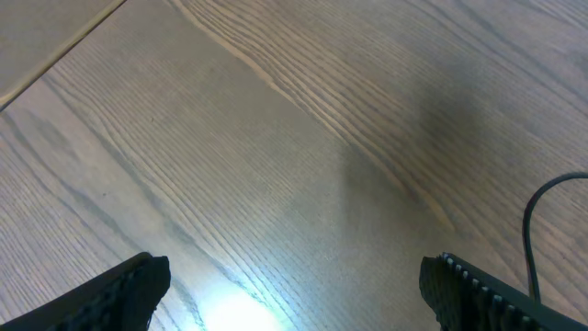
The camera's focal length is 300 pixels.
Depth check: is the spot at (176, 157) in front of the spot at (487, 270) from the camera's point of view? no
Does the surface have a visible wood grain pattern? Yes, the surface shows a wood grain pattern.
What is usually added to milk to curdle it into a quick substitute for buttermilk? Lemon juice or vinegar
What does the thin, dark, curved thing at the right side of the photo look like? A black cable or cord
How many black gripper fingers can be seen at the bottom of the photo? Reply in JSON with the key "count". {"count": 2}
